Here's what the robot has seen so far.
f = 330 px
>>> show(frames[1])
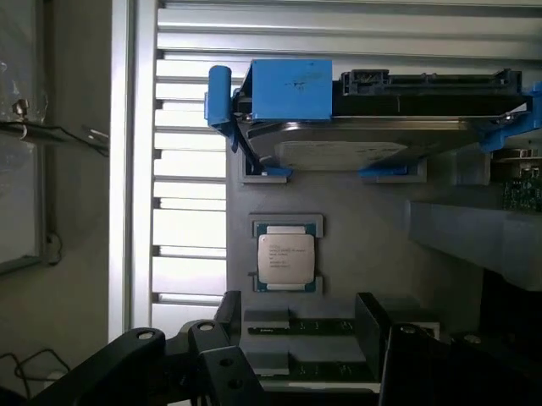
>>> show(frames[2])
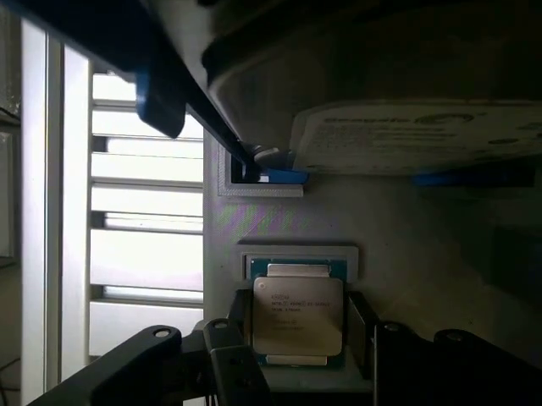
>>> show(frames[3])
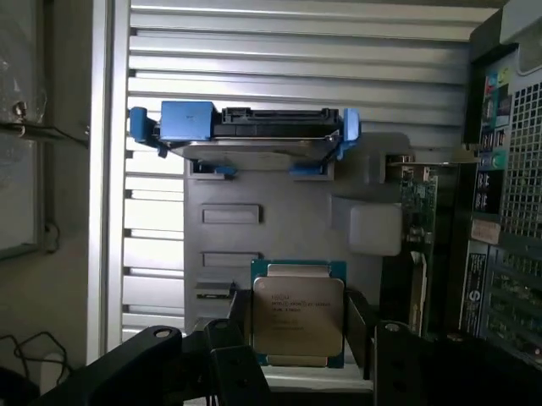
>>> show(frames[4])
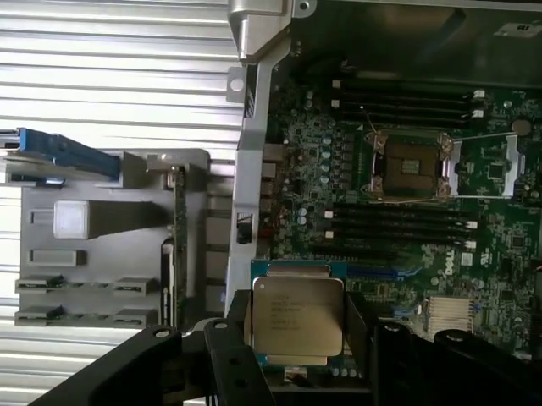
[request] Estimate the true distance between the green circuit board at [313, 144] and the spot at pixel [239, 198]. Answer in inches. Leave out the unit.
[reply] 6.9
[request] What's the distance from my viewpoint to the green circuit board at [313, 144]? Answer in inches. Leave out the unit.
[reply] 14.2
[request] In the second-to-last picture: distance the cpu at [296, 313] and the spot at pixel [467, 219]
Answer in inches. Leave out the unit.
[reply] 9.4
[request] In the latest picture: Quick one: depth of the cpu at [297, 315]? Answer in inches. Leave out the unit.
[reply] 5.7
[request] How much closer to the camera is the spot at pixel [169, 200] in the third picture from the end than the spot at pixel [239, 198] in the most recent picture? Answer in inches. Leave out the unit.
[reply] 1.5
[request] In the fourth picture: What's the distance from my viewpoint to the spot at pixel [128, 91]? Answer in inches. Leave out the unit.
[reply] 15.3
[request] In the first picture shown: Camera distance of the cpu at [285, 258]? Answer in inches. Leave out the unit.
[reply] 9.9
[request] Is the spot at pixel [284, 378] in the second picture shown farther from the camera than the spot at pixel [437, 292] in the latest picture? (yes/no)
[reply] No.
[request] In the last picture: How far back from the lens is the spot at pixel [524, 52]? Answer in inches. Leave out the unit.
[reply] 11.0
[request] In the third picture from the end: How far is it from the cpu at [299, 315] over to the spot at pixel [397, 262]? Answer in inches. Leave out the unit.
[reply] 2.2
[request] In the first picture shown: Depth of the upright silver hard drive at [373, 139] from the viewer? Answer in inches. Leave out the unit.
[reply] 5.4
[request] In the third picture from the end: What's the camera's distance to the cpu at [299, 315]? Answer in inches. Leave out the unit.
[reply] 6.0
